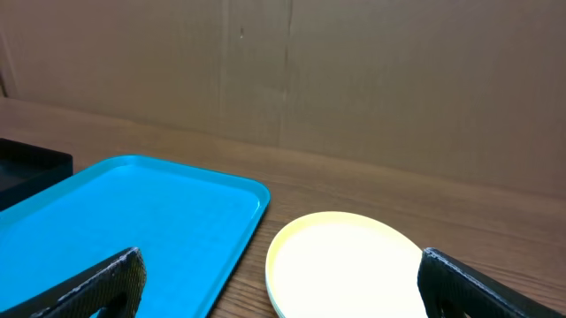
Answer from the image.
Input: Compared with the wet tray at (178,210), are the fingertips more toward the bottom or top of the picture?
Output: Bottom.
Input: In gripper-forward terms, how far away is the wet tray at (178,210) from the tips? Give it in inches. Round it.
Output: 11 inches.
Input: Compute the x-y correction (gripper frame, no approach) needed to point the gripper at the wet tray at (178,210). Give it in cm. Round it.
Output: 15 centimeters to the left, 17 centimeters down.
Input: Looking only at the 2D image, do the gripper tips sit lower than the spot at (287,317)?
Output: No.
